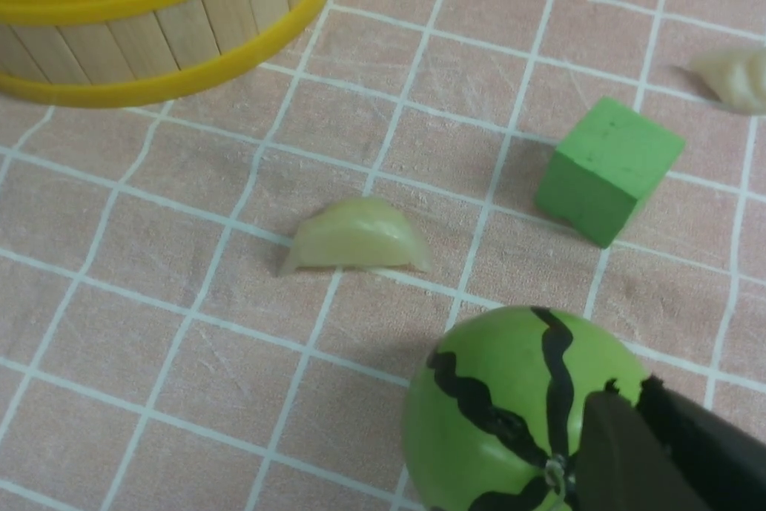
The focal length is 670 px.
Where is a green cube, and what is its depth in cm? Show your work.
Location: (615, 156)
Endpoints: (563, 140), (647, 199)
Span in pixels = √((647 - 563)² + (199 - 140)²) = 103 px
Actual span ≈ 3.6 cm
Distance from the camera = focal length · actual span / span in pixels = 670 · 3.6 / 103 = 23.4 cm
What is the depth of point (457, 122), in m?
0.291
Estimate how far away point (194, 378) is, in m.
0.254
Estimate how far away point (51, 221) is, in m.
0.278
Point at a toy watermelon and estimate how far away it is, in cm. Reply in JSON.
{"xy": [519, 362], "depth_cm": 18.0}
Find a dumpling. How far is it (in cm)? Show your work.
Location: (763, 78)
Endpoints: (755, 47), (760, 114)
Span in pixels = √((760 - 755)² + (114 - 47)²) = 67 px
Actual span ≈ 2.8 cm
Distance from the camera = focal length · actual span / span in pixels = 670 · 2.8 / 67 = 28.0 cm
